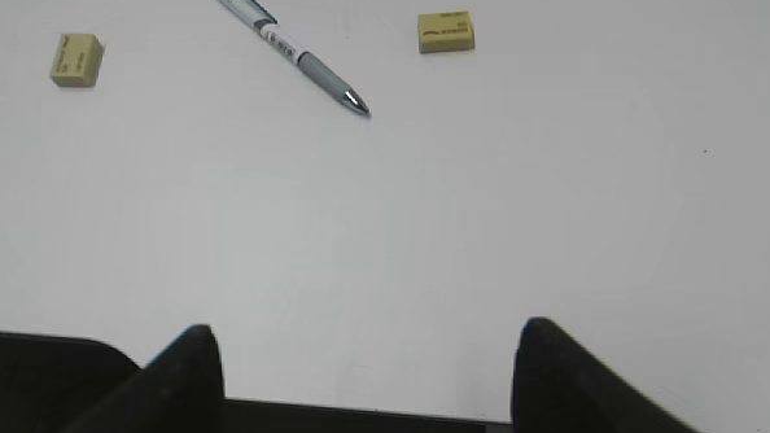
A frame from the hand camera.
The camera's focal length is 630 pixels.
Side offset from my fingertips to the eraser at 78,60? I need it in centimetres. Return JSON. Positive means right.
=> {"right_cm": -16.9}
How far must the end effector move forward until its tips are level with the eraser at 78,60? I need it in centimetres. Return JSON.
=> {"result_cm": 30.0}
